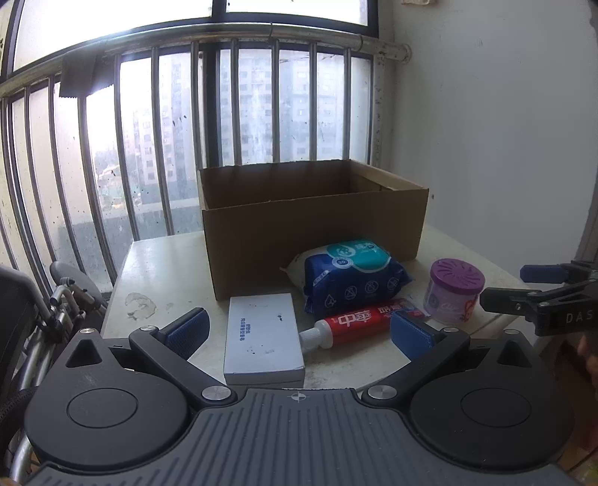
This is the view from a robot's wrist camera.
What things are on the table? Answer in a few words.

Open box, wipes pack, red tube, white box, purple-lidded tub

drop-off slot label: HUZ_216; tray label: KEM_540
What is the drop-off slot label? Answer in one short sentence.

The drop-off slot label is HUZ_216.

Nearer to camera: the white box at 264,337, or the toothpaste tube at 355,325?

The white box

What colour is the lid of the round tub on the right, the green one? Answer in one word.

Purple

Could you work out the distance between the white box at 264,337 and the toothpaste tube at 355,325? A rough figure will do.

9 cm

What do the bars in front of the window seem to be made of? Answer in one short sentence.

The bars seem to be made of metal.

